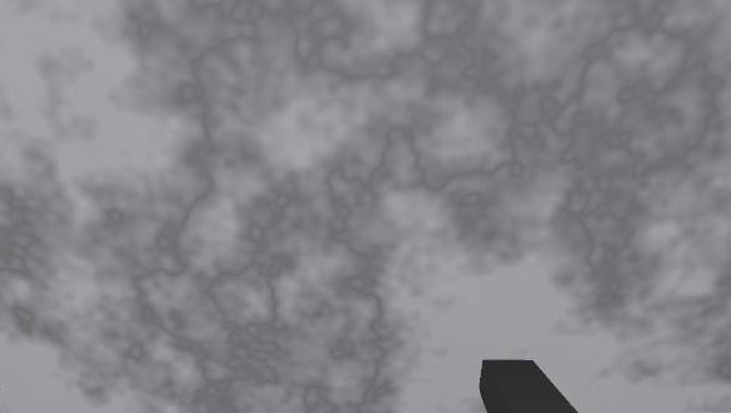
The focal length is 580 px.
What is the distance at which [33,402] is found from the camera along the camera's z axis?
15.2 cm

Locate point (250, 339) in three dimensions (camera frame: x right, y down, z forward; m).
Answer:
(-0.030, 0.035, 0.148)

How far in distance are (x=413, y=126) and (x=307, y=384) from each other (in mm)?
75

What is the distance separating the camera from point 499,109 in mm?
129

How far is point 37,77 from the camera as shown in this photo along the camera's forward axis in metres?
0.119

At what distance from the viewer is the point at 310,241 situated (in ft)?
0.454

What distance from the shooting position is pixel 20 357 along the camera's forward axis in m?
0.146

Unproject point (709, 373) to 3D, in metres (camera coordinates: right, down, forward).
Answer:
(0.090, 0.044, 0.161)

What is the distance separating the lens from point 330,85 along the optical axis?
4.91 inches

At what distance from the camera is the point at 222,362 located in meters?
0.150

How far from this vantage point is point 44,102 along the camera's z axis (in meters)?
0.121

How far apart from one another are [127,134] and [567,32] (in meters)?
0.094

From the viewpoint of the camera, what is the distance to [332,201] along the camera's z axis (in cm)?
13.5

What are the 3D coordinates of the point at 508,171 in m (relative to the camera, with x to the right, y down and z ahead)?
(0.031, -0.008, 0.135)
